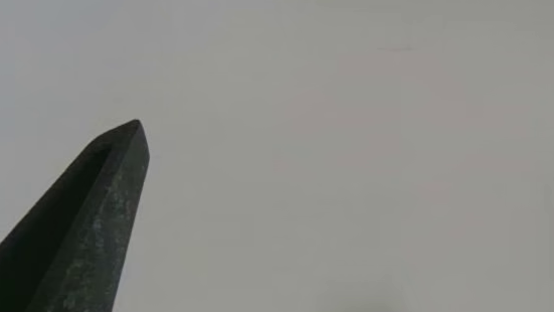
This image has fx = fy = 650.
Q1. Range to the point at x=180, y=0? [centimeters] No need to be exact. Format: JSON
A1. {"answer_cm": 35}

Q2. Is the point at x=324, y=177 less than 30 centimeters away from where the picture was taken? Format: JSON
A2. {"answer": true}

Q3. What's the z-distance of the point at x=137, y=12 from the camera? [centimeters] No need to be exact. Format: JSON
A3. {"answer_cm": 35}

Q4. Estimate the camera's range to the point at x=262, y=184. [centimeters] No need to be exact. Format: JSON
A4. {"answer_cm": 25}

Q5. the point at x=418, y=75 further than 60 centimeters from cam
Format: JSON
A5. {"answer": false}

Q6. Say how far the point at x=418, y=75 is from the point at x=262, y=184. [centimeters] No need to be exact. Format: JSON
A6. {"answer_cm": 10}

